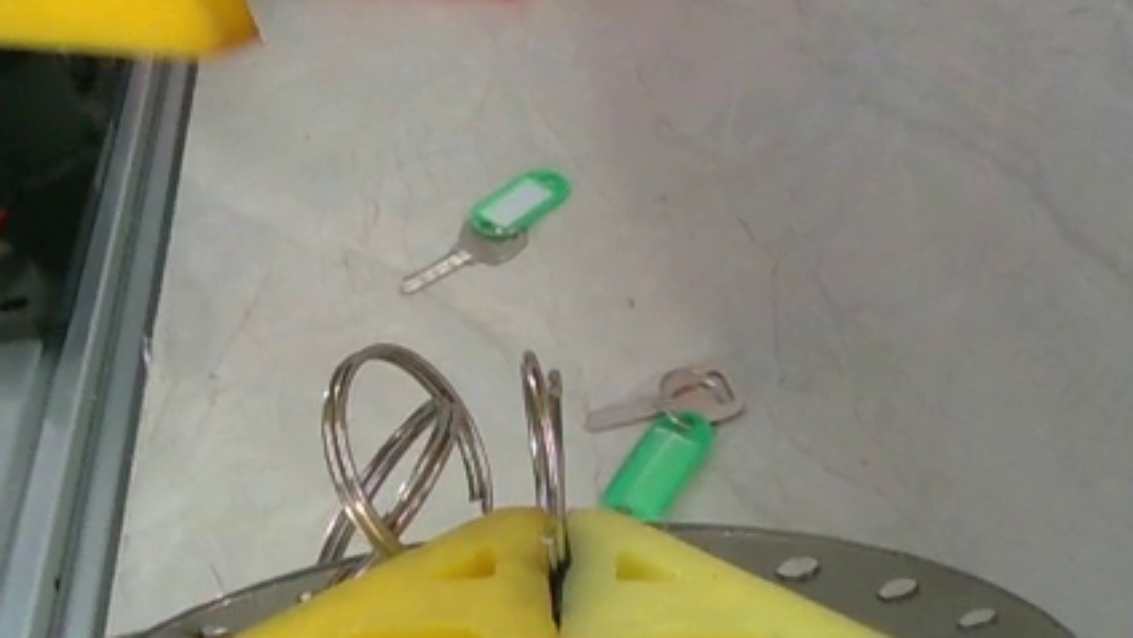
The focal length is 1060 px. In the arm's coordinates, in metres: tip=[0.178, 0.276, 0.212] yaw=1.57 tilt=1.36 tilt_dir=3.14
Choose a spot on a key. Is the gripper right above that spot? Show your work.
Key: pixel (700, 392)
Going straight down, the gripper lands: below the picture
Gap right in the picture ≈ 0.054 m
Gap up in the picture ≈ 0.182 m
Picture right, in the arm's axes = (cos(yaw), sin(yaw)) = (cos(1.57), sin(1.57)) = (0.001, 1.000)
Picture up, in the arm's axes = (-sin(yaw), cos(yaw)) = (-1.000, 0.001)
Move = gap right × picture right + gap up × picture up = 0.054 × (0.001, 1.000) + 0.182 × (-1.000, 0.001) = (-0.182, 0.054) m
New position = tip + move = (0.178, 0.276) + (-0.182, 0.054) = (-0.004, 0.330) m
Distance to move = √((-0.182)² + 0.054²) = 0.190 m
Lined up (within 0.02 m)? 0.190 ≥ 0.02, so no
